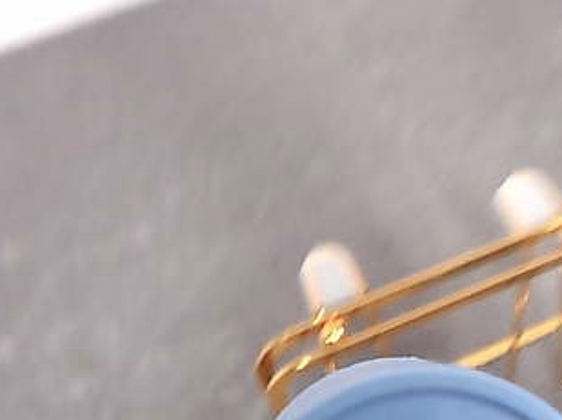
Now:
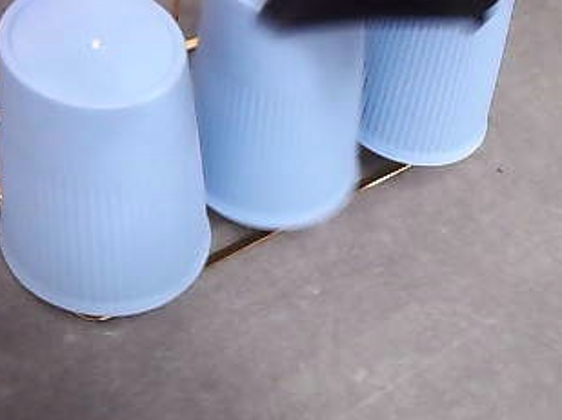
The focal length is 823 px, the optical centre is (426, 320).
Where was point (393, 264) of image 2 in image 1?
out of view
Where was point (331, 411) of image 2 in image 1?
out of view
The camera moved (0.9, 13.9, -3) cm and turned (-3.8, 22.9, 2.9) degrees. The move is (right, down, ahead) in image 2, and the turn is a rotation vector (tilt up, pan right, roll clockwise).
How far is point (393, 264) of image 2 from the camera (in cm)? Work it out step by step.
Same point in image 1: out of view, so can't triangulate
Estimated depth ≈ 43.4 cm
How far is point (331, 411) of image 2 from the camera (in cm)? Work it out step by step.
Same point in image 1: out of view, so can't triangulate
Estimated depth ≈ 38.5 cm
